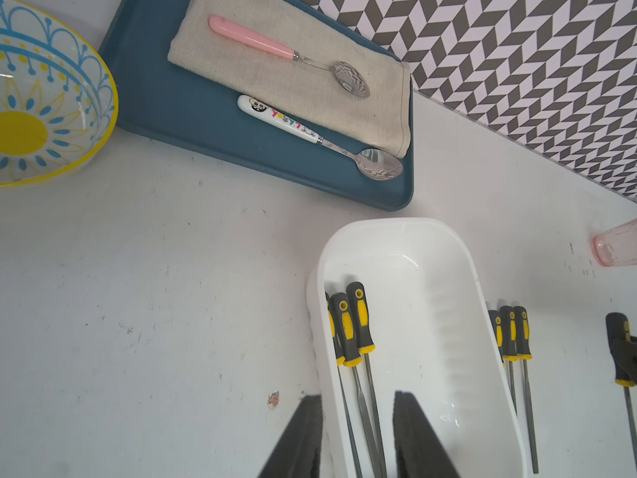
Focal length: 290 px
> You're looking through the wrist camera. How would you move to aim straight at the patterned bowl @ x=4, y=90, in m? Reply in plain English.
Shift 0.253m left and 0.077m up.
